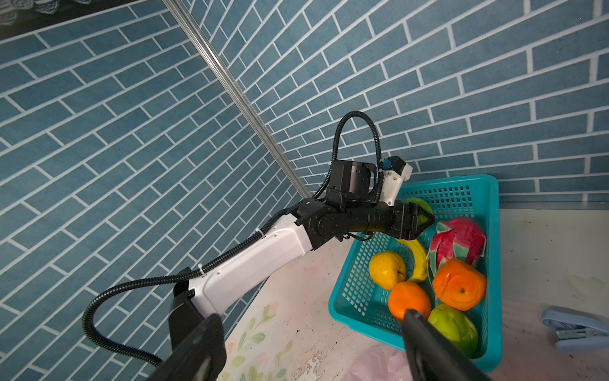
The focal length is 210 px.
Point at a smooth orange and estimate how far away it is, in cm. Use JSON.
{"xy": [409, 297], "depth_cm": 40.6}
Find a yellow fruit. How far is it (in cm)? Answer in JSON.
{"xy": [385, 267], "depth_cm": 45.8}
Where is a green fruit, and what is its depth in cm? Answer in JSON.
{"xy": [449, 320], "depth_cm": 32.8}
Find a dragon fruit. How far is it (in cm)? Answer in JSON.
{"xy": [460, 240], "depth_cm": 39.4}
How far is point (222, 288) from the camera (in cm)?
27.2
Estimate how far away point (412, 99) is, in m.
0.474
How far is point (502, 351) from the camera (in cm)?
33.0
